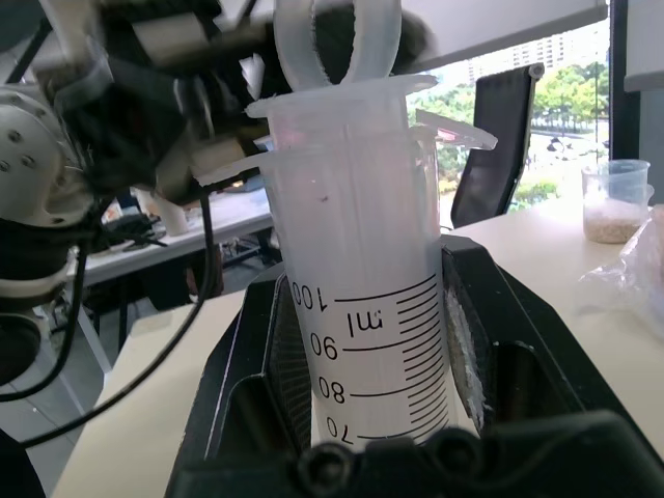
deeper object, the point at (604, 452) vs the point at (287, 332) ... The point at (287, 332).
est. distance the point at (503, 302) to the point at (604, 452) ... 2.4 cm.
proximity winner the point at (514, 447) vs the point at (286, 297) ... The point at (514, 447).
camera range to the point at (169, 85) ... 10.0 cm.
